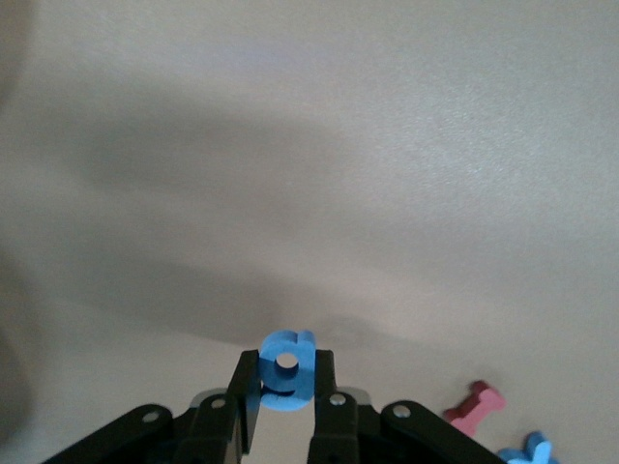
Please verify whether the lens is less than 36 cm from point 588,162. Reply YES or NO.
YES

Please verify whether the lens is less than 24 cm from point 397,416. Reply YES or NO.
YES

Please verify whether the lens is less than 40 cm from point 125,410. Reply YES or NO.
YES

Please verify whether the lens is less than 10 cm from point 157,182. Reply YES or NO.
NO

